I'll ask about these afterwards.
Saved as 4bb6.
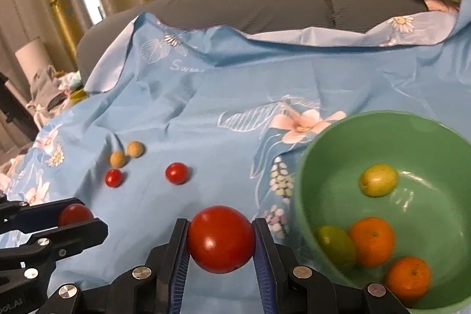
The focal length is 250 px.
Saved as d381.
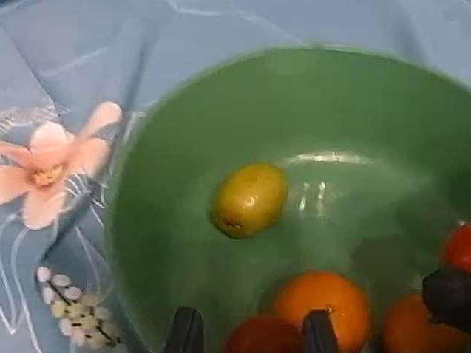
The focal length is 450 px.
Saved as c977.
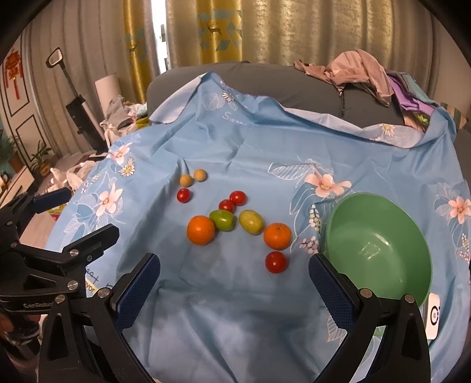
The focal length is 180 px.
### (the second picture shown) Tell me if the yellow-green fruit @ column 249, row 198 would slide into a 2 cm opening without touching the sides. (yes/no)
No

